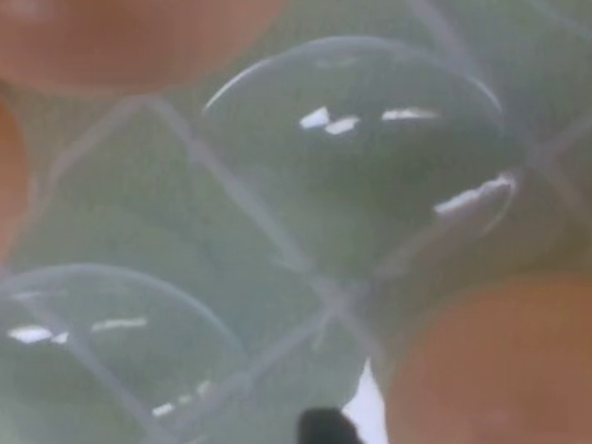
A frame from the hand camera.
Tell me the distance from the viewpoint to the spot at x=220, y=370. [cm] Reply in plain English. 17.9 centimetres.
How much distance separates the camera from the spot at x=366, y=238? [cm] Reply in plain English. Close to 17.2 centimetres.
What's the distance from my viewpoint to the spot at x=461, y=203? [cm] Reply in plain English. Looks like 17.0 centimetres.
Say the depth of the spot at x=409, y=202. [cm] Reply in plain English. Approximately 17.0 centimetres.
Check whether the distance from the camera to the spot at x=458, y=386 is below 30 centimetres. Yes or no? yes
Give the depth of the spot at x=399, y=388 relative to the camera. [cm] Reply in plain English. I'd say 15.3 centimetres.
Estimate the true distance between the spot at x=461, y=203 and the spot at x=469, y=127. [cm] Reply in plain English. They're about 1.3 centimetres apart.
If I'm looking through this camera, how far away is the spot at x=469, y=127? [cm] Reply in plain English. Roughly 16.6 centimetres.
